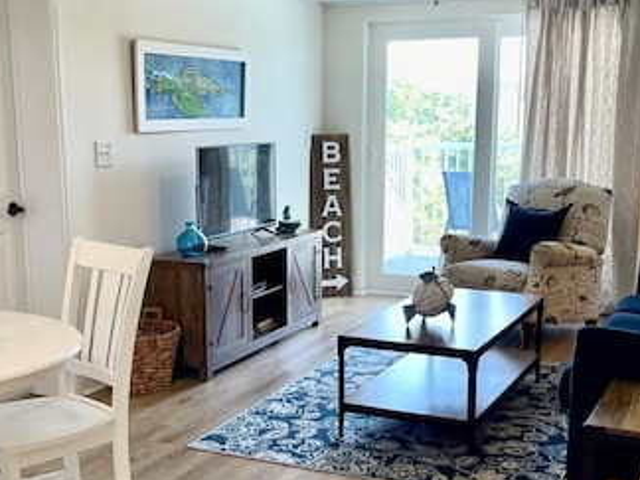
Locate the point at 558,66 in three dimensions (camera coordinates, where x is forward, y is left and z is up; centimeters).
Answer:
(635, -160, 116)

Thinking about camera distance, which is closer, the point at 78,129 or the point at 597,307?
the point at 78,129

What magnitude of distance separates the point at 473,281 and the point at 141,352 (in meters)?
2.17

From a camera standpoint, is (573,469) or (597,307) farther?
(597,307)

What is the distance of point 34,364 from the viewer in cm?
252

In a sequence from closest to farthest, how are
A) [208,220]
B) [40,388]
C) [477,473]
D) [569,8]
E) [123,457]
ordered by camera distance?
[123,457] → [477,473] → [40,388] → [208,220] → [569,8]

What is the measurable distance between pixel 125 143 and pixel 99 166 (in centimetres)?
26

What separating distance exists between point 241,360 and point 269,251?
69 centimetres

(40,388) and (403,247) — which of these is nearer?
(40,388)

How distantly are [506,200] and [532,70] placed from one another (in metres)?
0.93

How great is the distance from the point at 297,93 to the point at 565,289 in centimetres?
244

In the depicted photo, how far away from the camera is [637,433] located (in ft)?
8.15

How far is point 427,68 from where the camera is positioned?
6978 millimetres

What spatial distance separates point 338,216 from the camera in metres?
7.20

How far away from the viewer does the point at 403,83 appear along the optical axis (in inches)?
278

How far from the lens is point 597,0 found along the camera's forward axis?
620 centimetres

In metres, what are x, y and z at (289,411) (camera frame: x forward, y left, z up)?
(4.40, 0.15, -0.82)

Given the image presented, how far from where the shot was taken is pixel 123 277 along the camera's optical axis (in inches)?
118

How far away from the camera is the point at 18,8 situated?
4.41 meters

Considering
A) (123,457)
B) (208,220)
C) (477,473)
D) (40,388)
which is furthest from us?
(208,220)

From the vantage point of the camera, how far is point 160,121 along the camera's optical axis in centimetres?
518

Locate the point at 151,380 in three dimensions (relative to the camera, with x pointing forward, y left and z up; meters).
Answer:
(4.71, 0.87, -0.72)

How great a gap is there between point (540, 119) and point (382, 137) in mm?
1278
